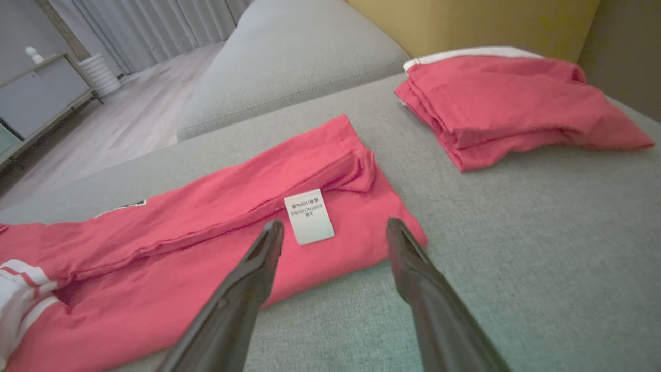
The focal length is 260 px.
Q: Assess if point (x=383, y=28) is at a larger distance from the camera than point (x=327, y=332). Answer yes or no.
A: Yes
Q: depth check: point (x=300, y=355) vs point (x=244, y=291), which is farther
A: Point (x=300, y=355)
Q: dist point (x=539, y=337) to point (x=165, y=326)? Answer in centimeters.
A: 21.5 centimetres
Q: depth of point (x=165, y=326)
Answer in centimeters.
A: 16.2 centimetres
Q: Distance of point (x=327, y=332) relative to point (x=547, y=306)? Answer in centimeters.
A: 12.0 centimetres
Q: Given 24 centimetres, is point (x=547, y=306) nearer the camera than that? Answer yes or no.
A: Yes
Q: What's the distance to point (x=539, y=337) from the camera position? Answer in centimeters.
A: 12.6 centimetres
